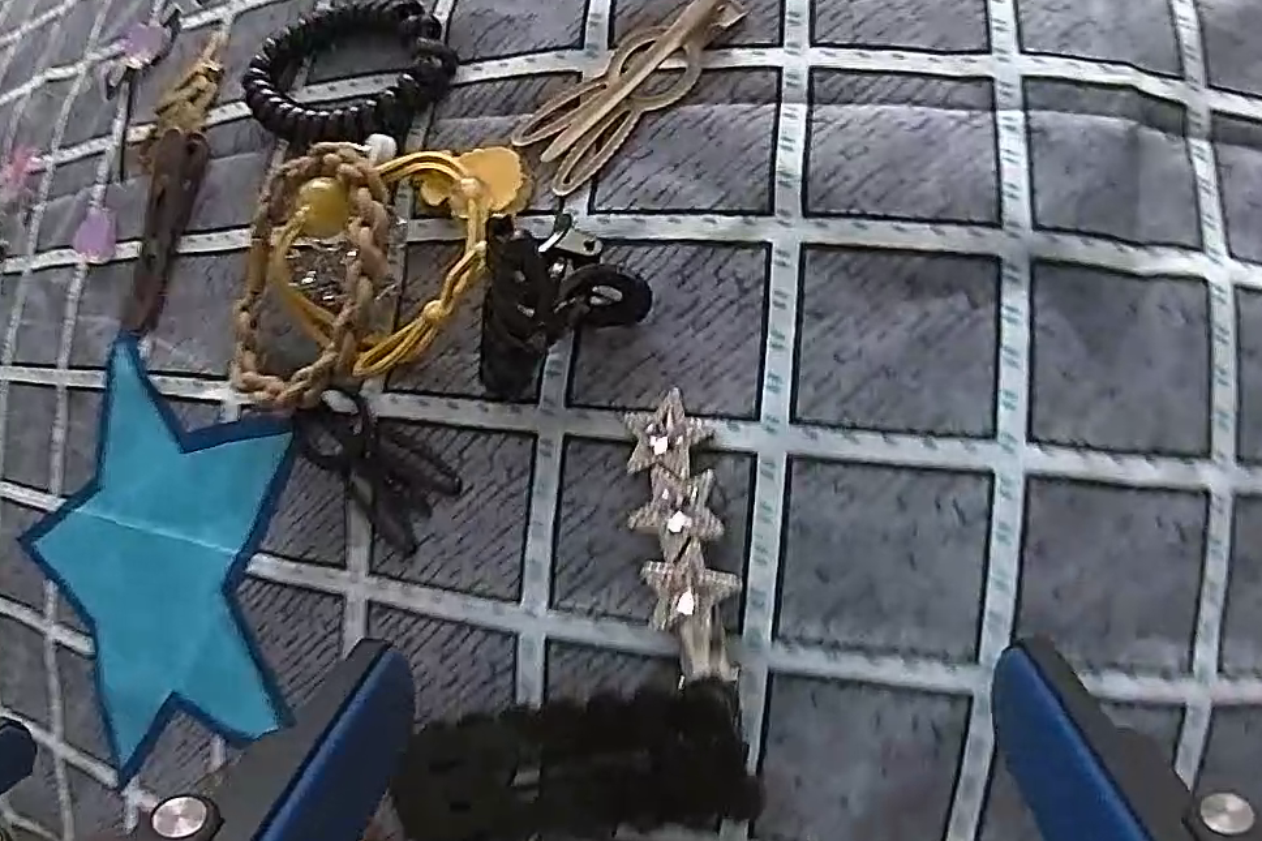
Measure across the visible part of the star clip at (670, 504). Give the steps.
Real size ≈ 1.6 cm
Edge pixels: (664, 467), (679, 556)
Apparent size = sqrt((679 - 664)^2 + (556 - 467)^2) = 90 px
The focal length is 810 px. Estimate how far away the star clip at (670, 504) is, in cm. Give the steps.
Depth = focal length * real size / apparent size = 810 * 1.6 / 90 = 14.4 cm
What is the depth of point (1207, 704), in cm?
12.3
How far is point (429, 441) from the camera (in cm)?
16.1
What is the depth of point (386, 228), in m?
0.151
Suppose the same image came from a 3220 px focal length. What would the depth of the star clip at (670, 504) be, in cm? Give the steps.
Depth = focal length * real size / apparent size = 3220 * 1.6 / 90 = 57.2 cm
